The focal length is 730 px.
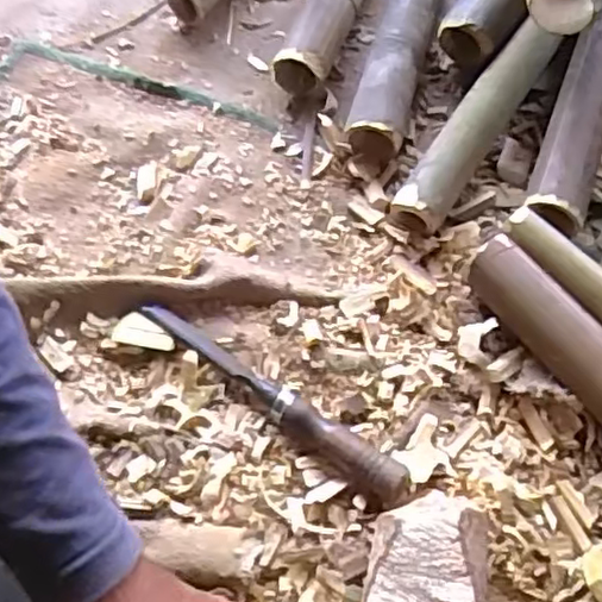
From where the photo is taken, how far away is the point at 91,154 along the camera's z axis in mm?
674

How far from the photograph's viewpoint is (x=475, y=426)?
0.564 m

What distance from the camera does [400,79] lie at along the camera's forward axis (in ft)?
2.181

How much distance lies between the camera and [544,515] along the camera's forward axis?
53.0 centimetres

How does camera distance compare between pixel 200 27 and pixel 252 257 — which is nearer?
pixel 252 257

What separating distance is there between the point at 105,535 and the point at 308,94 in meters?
0.467

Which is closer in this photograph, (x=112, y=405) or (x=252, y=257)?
(x=112, y=405)

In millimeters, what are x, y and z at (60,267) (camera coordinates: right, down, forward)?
(-195, -32, 629)

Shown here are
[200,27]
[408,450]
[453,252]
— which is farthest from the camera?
[200,27]

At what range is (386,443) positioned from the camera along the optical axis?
1.843 ft

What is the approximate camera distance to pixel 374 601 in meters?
0.479

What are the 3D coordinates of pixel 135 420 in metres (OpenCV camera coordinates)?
(-0.117, 0.082, 0.567)

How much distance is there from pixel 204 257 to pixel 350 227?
128mm

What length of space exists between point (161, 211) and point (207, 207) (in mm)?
39

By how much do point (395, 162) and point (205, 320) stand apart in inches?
8.81

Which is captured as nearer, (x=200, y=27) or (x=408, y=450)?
(x=408, y=450)

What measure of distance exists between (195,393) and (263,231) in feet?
0.494

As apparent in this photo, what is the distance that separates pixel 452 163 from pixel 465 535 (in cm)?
29.8

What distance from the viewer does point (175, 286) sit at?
606 millimetres

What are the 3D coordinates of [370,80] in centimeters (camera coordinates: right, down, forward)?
(6.6, -21.0, 66.7)

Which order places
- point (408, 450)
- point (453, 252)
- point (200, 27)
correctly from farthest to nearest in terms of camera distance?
point (200, 27), point (453, 252), point (408, 450)

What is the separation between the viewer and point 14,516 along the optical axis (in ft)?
1.205

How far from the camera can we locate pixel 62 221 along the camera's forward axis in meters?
0.649
